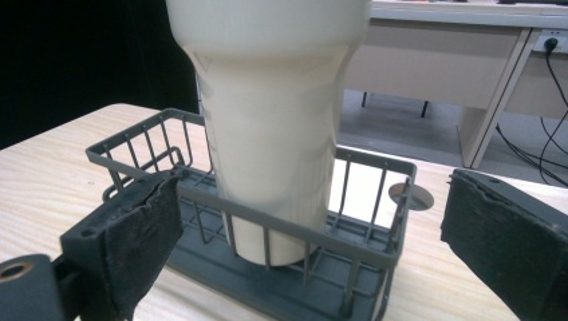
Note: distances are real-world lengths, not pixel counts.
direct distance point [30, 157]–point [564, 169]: 197.1 centimetres
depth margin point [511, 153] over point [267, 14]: 139.9 centimetres
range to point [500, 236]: 7.0 centimetres
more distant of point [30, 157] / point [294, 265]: point [30, 157]
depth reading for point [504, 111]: 131.1 centimetres
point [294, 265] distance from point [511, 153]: 174.0 centimetres
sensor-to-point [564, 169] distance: 138.9 centimetres
